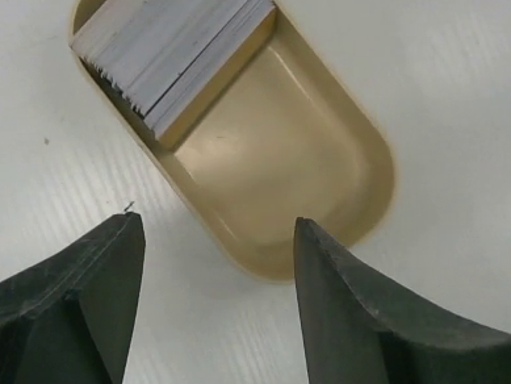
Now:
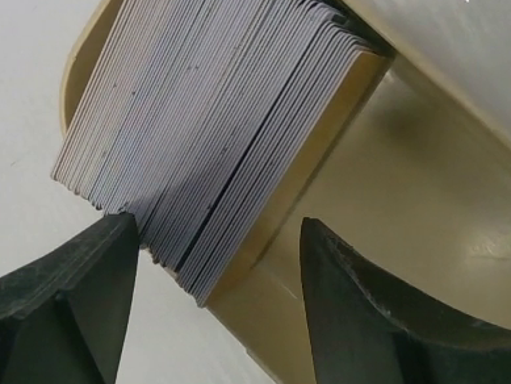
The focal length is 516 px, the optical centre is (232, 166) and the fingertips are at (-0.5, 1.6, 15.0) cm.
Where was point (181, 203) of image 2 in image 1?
[161, 69]
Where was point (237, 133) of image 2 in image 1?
[205, 33]
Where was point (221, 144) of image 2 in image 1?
[194, 38]
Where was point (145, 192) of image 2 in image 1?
[140, 59]
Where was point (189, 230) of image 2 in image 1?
[162, 87]
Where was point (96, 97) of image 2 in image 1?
[119, 0]
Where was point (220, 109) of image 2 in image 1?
[197, 19]
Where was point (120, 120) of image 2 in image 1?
[131, 16]
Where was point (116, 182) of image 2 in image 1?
[120, 51]
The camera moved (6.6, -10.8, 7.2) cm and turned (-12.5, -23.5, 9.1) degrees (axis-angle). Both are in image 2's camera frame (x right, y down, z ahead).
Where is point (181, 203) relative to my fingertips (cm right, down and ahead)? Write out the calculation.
In image 1: (161, 69)
Lens distortion: small
With the camera's turn undone = (161, 69) rotated by (12.5, 23.5, -9.1) degrees = (353, -63)
Shift in y = -63 - 203 = -266 px
Pixels from centre = -63 - 166 = -229 px
Depth = (focal length * move down - pixels from centre * move ahead) / shift = (516 * (-10.8) - (-229) * 7.2) / (-266) = (-5572.8 - (-1648.8)) / (-266) = -3924 / (-266) = 14.8 cm
Right of the camera = (x - centre x) * depth / focal length = (181 - 232) * 14.8 / 516 = -1.5 cm
Down from the camera = (y - centre y) * depth / focal length = (203 - 166) * 14.8 / 516 = 1.1 cm
Offset = (right, down, depth) - fingertips = (-1.5, 1.1, 14.8) - (-0.5, 1.6, 15.0) = (-1.0, -0.5, -0.2) cm
Would closing now pinch that exact spot? yes
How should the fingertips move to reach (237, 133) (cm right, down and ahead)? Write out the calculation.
In image 1: (205, 33)
Lens distortion: small
With the camera's turn undone = (205, 33) rotated by (12.5, 23.5, -9.1) degrees = (397, -121)
Shift in y = -121 - 133 = -254 px
Pixels from centre = -121 - 166 = -287 px
Depth = (focal length * move down - pixels from centre * move ahead) / shift = (516 * (-10.8) - (-287) * 7.2) / (-254) = (-5572.8 - (-2066.4)) / (-254) = -3506.4 / (-254) = 13.8 cm
Right of the camera = (x - centre x) * depth / focal length = (237 - 232) * 13.8 / 516 = 0.1 cm
Down from the camera = (y - centre y) * depth / focal length = (133 - 166) * 13.8 / 516 = -0.9 cm
Offset = (right, down, depth) - fingertips = (0.1, -0.9, 13.8) - (-0.5, 1.6, 15.0) = (0.6, -2.5, -1.2) cm
Would closing now pinch that exact spot? no
